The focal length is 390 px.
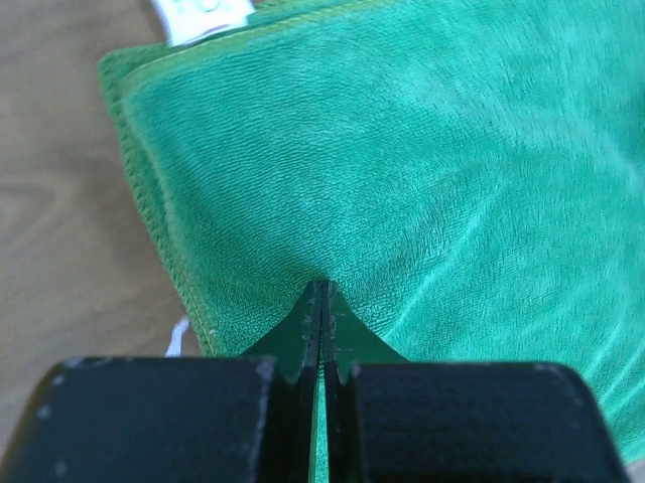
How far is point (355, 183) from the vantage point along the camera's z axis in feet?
0.472

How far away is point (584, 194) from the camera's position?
170mm

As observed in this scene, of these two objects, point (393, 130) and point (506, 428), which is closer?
point (506, 428)

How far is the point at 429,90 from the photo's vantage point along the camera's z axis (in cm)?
14.2

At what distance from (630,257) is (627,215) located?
0.071ft

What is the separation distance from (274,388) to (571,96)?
17.5 cm

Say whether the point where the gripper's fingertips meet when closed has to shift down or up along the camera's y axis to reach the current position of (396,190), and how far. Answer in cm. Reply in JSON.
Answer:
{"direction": "up", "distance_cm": 3.6}

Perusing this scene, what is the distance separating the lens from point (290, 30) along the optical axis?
4.94 inches

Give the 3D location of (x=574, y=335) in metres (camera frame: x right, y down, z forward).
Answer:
(0.123, 0.048, 0.189)

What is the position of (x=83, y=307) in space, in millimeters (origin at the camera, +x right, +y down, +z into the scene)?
(-84, 24, 136)

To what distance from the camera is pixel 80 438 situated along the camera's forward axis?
1.20 inches

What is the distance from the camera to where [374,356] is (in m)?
0.080

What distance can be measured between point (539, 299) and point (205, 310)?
148 mm

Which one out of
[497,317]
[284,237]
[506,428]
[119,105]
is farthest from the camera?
[497,317]

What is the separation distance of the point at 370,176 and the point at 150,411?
12.3cm

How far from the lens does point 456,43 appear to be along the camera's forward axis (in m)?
0.142

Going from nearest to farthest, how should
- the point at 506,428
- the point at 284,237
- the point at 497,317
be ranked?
1. the point at 506,428
2. the point at 284,237
3. the point at 497,317

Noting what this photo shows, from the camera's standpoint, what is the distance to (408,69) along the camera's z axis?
0.139 meters

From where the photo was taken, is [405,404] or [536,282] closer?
[405,404]

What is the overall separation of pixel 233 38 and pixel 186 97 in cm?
2.3

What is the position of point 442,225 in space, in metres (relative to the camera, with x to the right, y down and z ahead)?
(0.048, -0.005, 0.157)

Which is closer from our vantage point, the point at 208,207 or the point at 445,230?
the point at 208,207

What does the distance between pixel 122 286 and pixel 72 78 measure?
0.222 ft

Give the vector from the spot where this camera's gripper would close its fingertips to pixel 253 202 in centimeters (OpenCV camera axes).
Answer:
(-2.2, -3.0, -1.3)

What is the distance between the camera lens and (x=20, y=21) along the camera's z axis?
109 millimetres

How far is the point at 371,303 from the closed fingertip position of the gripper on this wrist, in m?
0.023

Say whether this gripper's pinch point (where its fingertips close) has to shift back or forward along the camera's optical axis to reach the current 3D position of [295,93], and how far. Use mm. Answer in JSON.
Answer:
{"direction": "back", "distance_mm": 19}
